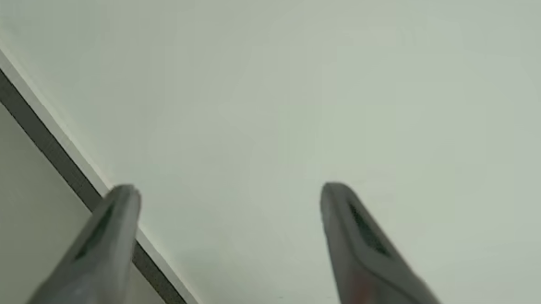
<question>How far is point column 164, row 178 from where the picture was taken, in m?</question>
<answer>0.781 metres</answer>
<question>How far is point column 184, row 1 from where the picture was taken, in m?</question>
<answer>0.612 metres</answer>
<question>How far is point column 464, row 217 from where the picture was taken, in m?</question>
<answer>0.822 metres</answer>
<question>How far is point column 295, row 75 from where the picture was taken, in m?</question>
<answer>0.674 metres</answer>
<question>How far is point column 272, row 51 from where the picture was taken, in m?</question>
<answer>0.654 metres</answer>
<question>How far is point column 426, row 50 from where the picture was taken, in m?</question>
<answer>0.655 metres</answer>
